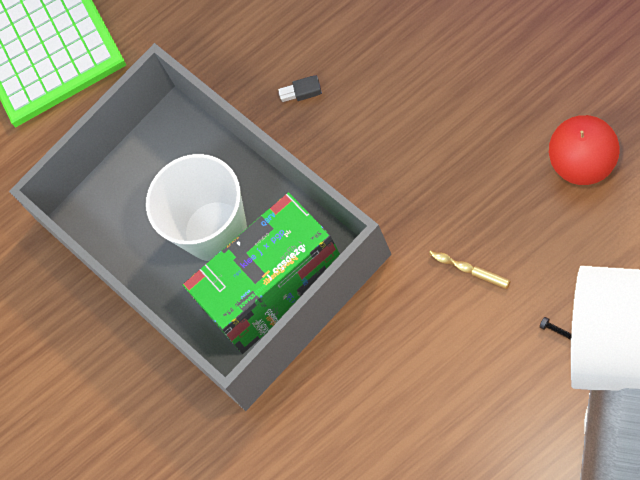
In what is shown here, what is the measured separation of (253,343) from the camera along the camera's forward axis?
58.71 inches

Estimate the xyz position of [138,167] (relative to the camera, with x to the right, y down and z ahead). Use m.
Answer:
(-0.180, -0.072, 1.587)

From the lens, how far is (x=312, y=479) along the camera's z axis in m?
1.439

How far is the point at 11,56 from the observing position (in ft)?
5.405

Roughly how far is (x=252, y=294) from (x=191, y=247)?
0.081 metres

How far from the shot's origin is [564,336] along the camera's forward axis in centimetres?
143.5

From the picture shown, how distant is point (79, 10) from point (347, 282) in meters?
0.430

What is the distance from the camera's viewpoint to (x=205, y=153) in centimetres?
157.8

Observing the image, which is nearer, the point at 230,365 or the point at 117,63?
the point at 230,365

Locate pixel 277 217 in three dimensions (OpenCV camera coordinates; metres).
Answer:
(-0.039, -0.020, 1.455)

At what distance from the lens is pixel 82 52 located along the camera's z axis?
1632mm

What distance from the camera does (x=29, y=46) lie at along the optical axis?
5.405 ft

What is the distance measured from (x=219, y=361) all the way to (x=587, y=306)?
0.516 meters

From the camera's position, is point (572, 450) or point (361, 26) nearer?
point (572, 450)

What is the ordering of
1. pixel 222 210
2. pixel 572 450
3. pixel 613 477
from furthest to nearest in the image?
pixel 222 210
pixel 572 450
pixel 613 477

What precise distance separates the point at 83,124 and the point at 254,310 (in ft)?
0.847

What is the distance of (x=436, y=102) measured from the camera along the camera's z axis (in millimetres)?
1551
